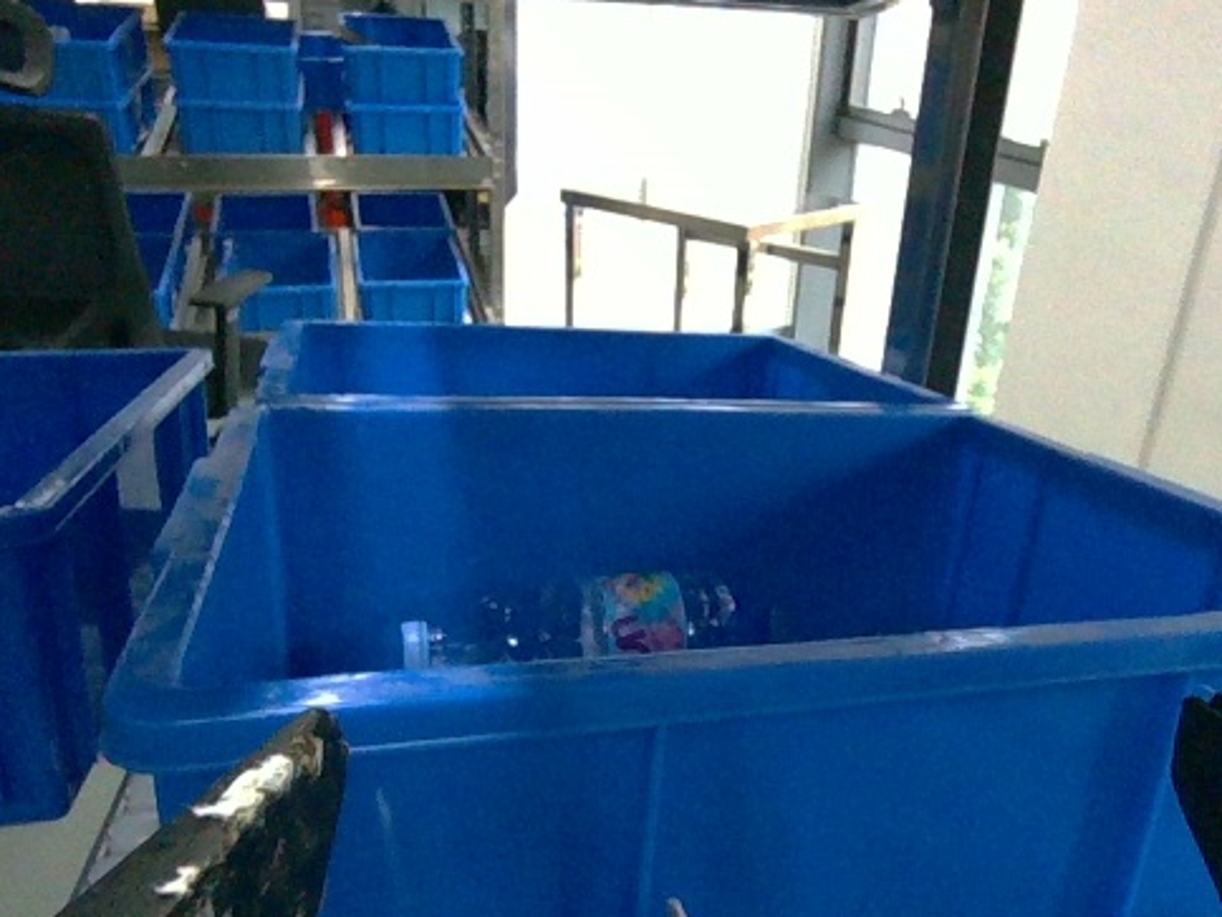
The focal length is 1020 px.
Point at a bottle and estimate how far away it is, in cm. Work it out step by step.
Position in the image: (634, 612)
Endpoints: (403, 633), (735, 604)
Size in pixels = √((735 - 403)² + (633 - 604)²) = 333 px
Real size ≈ 20.2 cm
Distance from the camera = focal length × real size / size in pixels = 1020 × 20.2 / 333 = 61.9 cm
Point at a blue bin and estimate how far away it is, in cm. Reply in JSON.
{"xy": [6, 519], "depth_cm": 46.6}
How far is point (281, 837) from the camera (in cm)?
8.4
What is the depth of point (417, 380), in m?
0.911
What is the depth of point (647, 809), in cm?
29.3
